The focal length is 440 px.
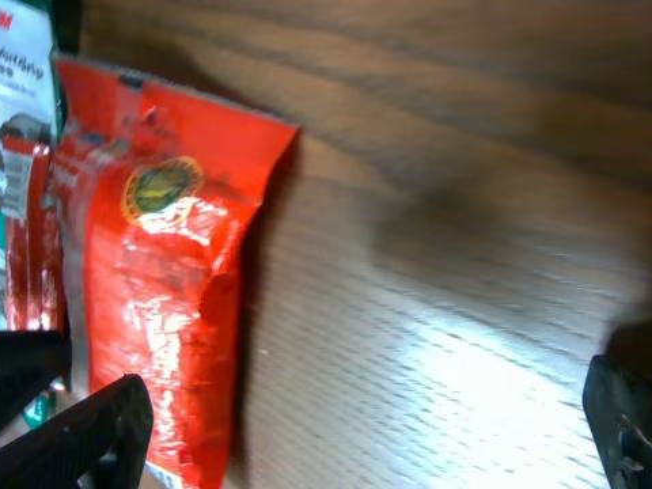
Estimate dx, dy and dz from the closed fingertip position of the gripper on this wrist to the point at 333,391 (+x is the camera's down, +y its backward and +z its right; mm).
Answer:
(15, -52, -4)

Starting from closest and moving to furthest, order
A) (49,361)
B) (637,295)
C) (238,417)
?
(637,295), (238,417), (49,361)

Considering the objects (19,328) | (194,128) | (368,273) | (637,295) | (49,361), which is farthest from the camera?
(19,328)

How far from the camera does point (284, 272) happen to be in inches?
6.01

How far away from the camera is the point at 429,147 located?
0.372 ft

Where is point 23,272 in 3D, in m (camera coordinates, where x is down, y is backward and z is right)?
(0.015, -0.244, -0.160)

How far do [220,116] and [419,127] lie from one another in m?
0.069

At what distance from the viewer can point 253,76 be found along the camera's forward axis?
148mm

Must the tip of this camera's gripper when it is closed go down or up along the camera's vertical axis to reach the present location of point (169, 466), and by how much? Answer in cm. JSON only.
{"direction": "down", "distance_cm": 4.9}

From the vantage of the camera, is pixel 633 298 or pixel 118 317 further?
pixel 118 317

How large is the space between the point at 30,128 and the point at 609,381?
26.7cm

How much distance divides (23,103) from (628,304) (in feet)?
0.886

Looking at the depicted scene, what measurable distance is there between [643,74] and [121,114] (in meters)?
0.165

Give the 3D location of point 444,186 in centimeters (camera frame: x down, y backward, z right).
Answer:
(-1.5, -11.2, 3.1)

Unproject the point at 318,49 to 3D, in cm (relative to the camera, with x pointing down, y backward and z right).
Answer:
(-5.8, -13.0, -0.2)

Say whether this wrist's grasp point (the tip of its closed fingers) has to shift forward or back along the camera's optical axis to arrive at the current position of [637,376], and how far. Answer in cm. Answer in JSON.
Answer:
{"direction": "back", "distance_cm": 1.8}

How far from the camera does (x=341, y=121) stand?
0.423ft

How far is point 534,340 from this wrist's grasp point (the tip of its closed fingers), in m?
0.047

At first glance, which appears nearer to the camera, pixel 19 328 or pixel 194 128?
pixel 194 128

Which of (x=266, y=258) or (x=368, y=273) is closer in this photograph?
(x=368, y=273)

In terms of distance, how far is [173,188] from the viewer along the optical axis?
0.149 m

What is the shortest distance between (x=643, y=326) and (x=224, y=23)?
0.152 metres

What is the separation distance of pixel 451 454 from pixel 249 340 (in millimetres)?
83

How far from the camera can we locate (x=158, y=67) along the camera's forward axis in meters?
0.179

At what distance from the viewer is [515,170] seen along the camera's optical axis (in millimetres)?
101

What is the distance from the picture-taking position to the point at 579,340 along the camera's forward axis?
9.8cm

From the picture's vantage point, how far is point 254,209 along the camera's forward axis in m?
0.142
